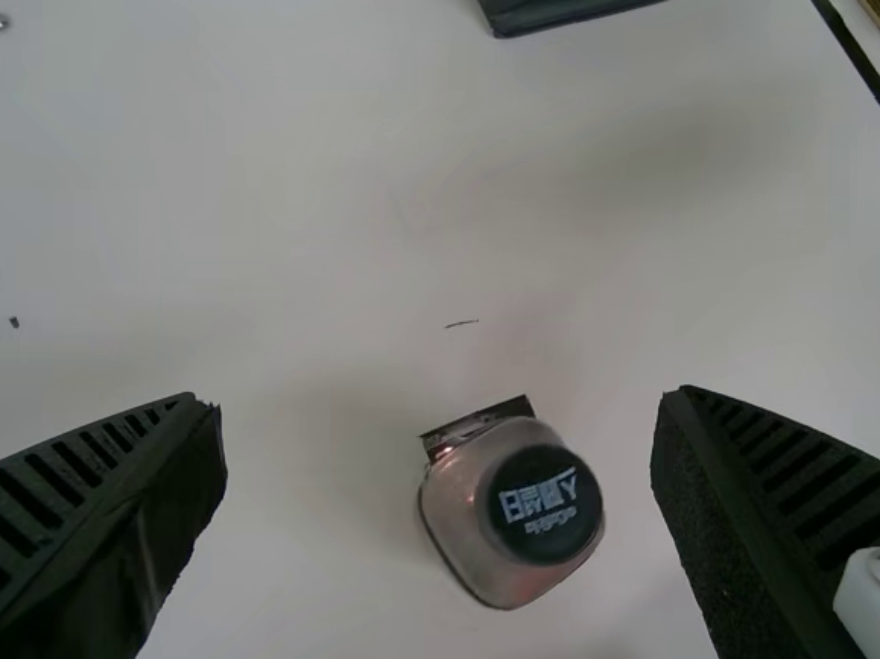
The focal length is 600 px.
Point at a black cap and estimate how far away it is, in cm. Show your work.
Pixel: (544, 501)
Edges: (508, 457), (580, 550)
Apparent span = √((580 - 508)² + (550 - 457)²) = 118 px
True span ≈ 3.7 cm
Depth = focal length · true span / apparent span = 600 · 3.7 / 118 = 18.8 cm
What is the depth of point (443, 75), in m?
0.42
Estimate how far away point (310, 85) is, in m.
0.41
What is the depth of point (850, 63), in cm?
49.3
